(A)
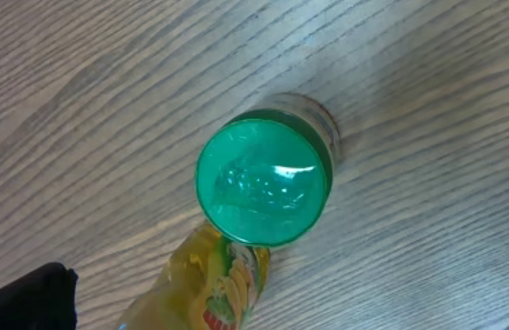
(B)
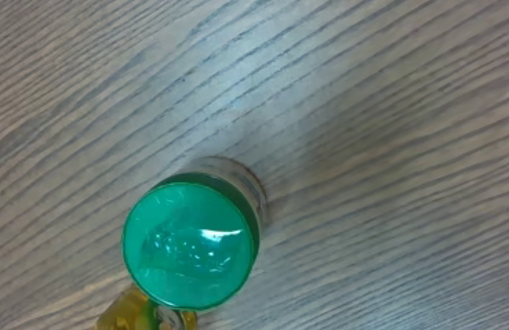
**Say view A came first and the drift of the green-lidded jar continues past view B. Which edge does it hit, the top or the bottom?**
the bottom

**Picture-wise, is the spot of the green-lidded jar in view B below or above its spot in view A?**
below

